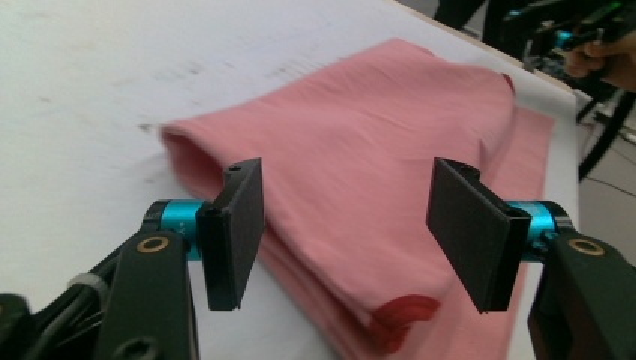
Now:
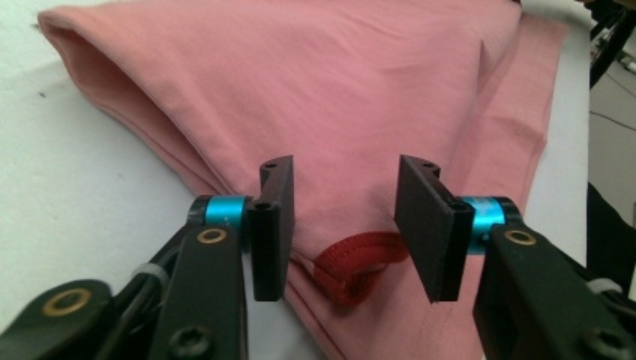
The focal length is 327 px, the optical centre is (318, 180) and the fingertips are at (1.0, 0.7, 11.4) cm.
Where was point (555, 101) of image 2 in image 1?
[547, 185]
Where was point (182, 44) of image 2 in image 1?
[257, 145]
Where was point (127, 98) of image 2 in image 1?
[214, 185]
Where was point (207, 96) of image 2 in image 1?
[277, 183]
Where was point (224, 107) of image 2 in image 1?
[288, 192]
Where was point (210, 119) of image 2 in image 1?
[281, 198]
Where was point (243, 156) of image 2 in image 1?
[304, 227]
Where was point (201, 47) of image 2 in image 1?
[270, 147]
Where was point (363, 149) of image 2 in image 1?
[390, 227]
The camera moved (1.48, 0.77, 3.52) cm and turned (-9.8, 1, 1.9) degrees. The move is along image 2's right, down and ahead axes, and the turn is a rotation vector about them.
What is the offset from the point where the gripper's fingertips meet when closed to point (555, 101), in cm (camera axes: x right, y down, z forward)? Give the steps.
Same point in image 1: (547, 185)
Lens distortion: small, but the parallax is too slight for a reliable depth
Depth: about 23.5 cm
Right of the camera: about 17.3 cm
Down from the camera: about -5.7 cm
Offset = (right, down, depth) - fingertips = (17.3, -5.7, 23.5) - (1.0, 0.7, 11.4) = (16.3, -6.4, 12.1) cm
Between the fingers? no
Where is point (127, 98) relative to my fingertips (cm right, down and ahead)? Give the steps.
Same point in image 1: (214, 185)
Lens distortion: small
With the camera's turn undone = (214, 185) rotated by (9.8, -1, -1.9) degrees = (206, 132)
Shift in x = 206 - 127 = 79 px
Pixels from centre = 206 - 318 = -112 px
Depth = (focal length * move right - pixels from centre * move ahead) / shift = (327 * 1.48 - (-112) * 3.52) / 79 = (483.96 - (-394.24)) / 79 = 878.2 / 79 = 11.1 cm
Right of the camera = (x - centre x) * depth / focal length = (127 - 318) * 11.1 / 327 = -6.5 cm
Down from the camera = (y - centre y) * depth / focal length = (98 - 180) * 11.1 / 327 = -2.8 cm
Offset = (right, down, depth) - fingertips = (-6.5, -2.8, 11.1) - (1.0, 0.7, 11.4) = (-7.5, -3.5, -0.3) cm
Between the fingers? no
